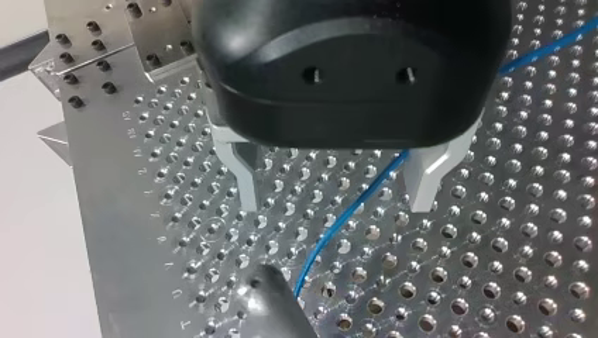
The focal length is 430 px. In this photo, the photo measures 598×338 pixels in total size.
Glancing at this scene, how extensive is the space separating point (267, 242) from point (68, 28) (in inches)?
12.12

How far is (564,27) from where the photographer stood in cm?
32.8

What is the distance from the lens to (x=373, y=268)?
0.253 metres

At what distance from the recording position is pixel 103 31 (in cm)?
40.1

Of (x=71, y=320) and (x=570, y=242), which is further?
(x=71, y=320)

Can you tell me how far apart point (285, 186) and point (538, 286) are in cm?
16.0

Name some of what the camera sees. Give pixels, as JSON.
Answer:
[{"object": "cable", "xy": [332, 235]}]

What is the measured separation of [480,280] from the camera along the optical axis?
0.789 feet

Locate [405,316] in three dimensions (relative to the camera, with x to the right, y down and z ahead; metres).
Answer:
(0.056, 0.074, 0.236)

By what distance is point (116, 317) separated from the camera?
0.850 feet

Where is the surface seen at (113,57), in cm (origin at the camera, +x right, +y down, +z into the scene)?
(-16.9, -11.1, 38.1)

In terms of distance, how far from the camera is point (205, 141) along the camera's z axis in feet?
1.043

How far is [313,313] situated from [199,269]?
7.7 centimetres

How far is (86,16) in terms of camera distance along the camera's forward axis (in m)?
0.417

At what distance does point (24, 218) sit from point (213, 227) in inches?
6.43

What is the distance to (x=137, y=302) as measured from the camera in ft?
0.860

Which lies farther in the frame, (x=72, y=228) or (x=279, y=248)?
(x=72, y=228)

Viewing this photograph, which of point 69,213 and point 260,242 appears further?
point 69,213
